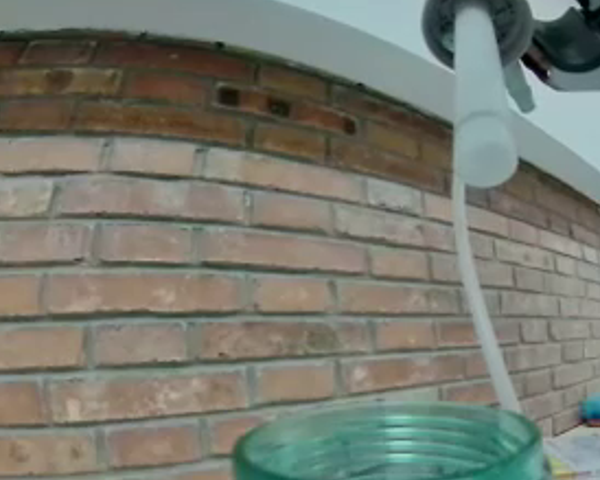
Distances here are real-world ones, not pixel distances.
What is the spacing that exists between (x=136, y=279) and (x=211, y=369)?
138 millimetres

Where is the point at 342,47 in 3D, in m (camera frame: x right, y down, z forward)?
(0.048, -0.281, 0.476)

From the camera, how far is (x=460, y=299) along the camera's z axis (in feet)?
1.759

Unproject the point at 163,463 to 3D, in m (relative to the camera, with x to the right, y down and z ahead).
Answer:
(-0.175, 0.242, 0.331)

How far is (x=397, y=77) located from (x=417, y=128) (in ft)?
0.437

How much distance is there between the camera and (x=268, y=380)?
1.308 feet

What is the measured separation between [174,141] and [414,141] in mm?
405

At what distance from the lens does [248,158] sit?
1.615ft

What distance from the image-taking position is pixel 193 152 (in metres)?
0.471

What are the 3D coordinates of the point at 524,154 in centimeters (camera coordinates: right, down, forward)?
(48.2, -22.3, 65.1)

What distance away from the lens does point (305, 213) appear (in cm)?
49.2

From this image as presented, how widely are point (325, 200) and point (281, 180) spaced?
0.228ft

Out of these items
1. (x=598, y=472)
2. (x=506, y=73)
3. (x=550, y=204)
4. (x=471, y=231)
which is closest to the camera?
(x=506, y=73)

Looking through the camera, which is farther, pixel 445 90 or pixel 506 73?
pixel 445 90

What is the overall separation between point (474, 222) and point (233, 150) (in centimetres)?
45.0

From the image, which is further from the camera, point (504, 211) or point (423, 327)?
point (504, 211)

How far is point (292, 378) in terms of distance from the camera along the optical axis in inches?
16.06

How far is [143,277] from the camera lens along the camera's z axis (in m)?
0.401

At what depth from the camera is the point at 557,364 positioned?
580mm

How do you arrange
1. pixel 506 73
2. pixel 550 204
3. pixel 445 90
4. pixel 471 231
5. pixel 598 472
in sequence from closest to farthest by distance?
pixel 506 73, pixel 598 472, pixel 445 90, pixel 471 231, pixel 550 204

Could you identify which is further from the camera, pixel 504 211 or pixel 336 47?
pixel 504 211

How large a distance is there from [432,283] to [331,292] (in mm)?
187

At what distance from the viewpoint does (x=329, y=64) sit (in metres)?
0.513
